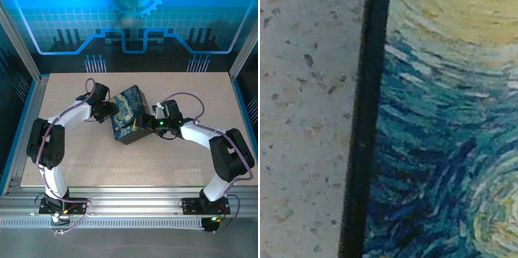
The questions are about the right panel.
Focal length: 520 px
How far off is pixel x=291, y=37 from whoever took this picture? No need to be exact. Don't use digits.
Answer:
Six inches.
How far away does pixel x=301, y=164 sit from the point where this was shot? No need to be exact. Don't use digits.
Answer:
Six inches.
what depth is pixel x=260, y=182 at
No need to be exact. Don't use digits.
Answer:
Six inches.
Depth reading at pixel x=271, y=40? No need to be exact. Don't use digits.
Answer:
Six inches.
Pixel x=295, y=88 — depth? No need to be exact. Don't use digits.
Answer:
Six inches.
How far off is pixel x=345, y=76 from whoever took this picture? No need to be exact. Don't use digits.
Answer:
Six inches.
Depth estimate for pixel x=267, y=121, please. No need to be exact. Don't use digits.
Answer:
Six inches.
